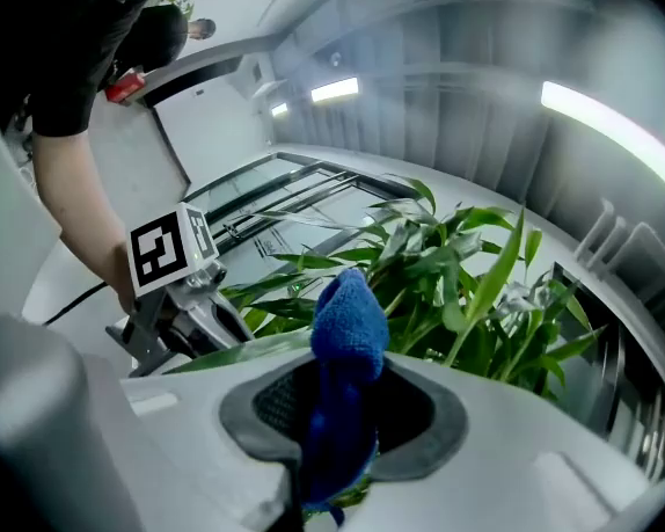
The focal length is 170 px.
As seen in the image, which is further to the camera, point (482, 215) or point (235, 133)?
point (235, 133)

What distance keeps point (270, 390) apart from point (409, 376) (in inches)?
2.37

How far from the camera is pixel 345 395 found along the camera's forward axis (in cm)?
7.5

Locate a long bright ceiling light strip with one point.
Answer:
(612, 135)

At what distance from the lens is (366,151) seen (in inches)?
99.77

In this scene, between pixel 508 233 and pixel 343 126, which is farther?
pixel 343 126

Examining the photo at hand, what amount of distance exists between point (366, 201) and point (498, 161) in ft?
4.607

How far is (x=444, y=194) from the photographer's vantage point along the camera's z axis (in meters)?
1.343

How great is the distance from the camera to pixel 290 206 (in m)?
1.625

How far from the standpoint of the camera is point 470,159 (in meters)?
1.339

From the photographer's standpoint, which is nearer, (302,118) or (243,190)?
(243,190)

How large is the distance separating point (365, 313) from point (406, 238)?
169 millimetres

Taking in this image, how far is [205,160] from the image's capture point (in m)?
3.537

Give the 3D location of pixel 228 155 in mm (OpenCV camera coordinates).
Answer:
(-2707, -2799, 3774)

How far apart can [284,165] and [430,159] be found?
2.635 m

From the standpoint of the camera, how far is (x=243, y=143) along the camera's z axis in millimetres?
3794

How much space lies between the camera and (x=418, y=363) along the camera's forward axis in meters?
0.076

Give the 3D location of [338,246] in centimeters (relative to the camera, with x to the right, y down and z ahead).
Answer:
(4.0, -12.5, 110.5)
